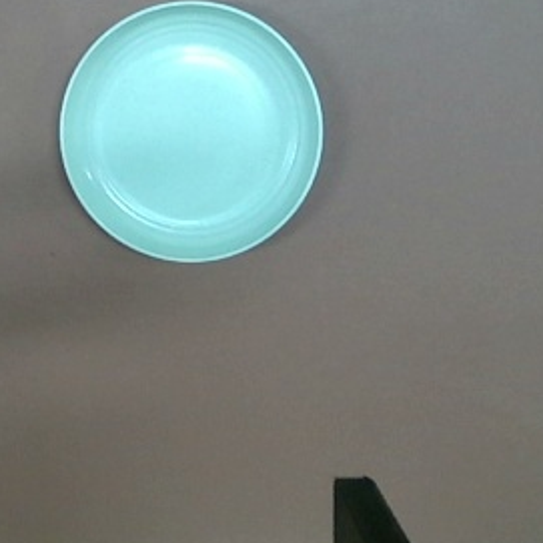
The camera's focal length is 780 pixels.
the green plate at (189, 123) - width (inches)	8
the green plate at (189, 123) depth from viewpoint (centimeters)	60
